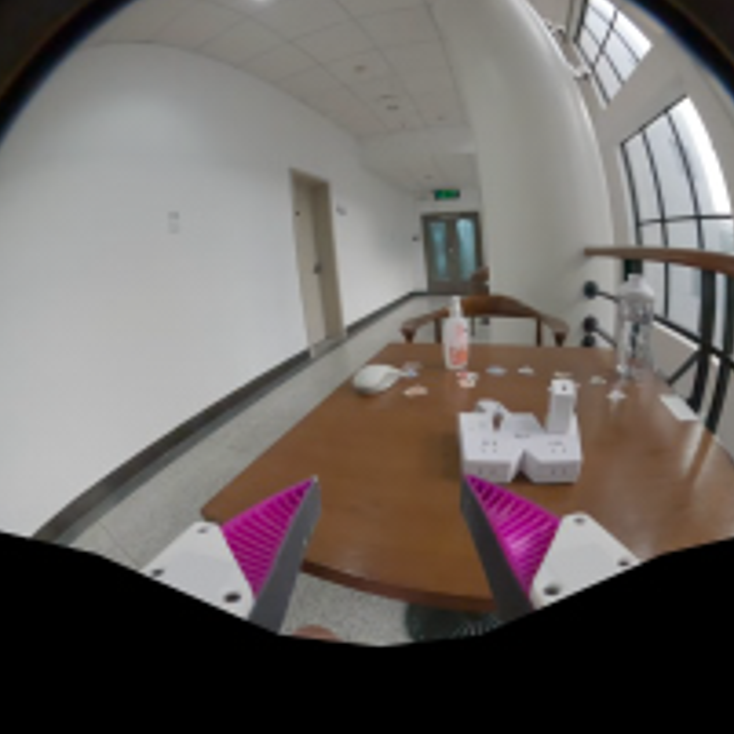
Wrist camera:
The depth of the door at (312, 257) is 3.781 meters.
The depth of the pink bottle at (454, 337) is 0.628 meters.
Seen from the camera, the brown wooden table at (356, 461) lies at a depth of 0.390 meters.
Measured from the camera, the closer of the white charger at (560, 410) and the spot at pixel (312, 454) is the white charger at (560, 410).
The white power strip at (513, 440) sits 0.334 meters from the camera.
